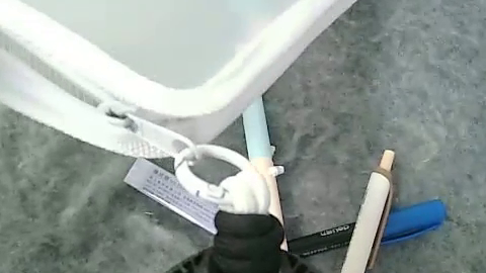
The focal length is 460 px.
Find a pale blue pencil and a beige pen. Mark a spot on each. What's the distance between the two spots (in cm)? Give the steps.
Pale blue pencil: pixel (255, 129), depth ~ 24.1 cm
Beige pen: pixel (368, 221), depth ~ 22.5 cm
Gap in the image plane ~ 7.4 cm
Depth gap = 24.1 - 22.5 = 1.6 cm
Distance = sqrt(gap in the image plane**2 + depth gap**2) = sqrt(7.4**2 + 1.6**2) = 7.6 cm
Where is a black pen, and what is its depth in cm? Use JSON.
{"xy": [318, 241], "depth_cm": 23.4}
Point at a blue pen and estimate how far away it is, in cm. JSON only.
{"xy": [411, 221], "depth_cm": 23.7}
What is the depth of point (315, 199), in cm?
24.7
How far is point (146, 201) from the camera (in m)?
0.244
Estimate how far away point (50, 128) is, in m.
0.254
